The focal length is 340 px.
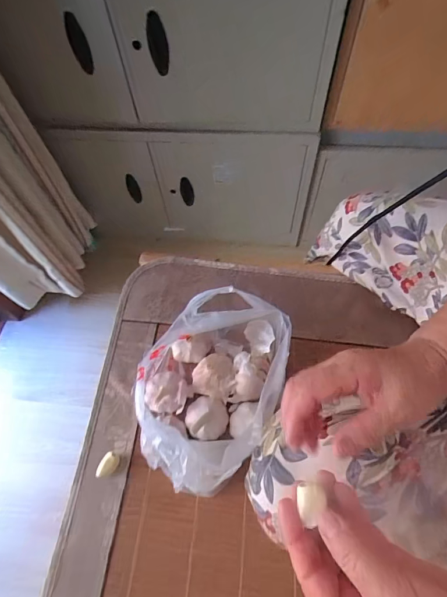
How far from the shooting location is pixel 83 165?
91.3 cm

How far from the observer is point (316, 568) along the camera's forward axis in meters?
0.223

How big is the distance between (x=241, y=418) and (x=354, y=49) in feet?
2.399

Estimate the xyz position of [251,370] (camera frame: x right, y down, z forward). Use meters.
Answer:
(0.036, 0.093, 0.442)

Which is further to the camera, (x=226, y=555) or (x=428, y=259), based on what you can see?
(x=428, y=259)

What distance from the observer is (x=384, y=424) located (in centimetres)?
24.9

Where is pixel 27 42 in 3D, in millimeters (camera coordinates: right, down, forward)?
(-410, -534, 717)

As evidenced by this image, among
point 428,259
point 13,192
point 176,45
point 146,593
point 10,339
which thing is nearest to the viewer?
point 146,593

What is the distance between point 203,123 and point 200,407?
652mm

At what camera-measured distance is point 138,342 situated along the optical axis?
1.673 ft

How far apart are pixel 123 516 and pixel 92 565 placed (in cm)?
5.6

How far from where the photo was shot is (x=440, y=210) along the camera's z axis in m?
0.445

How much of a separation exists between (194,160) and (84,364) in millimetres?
650

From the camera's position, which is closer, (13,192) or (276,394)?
(276,394)

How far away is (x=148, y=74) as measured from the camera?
2.249 feet

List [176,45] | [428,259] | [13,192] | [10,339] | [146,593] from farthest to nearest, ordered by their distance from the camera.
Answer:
1. [10,339]
2. [13,192]
3. [176,45]
4. [428,259]
5. [146,593]

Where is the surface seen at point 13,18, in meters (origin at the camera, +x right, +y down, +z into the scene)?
(-0.420, -0.559, 0.686)

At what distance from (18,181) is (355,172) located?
2.725ft

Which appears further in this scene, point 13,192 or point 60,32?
point 13,192

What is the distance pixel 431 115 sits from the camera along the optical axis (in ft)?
2.523

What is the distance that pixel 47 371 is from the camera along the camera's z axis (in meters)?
0.999

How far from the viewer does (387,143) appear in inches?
33.15

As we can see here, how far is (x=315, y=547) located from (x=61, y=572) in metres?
0.321
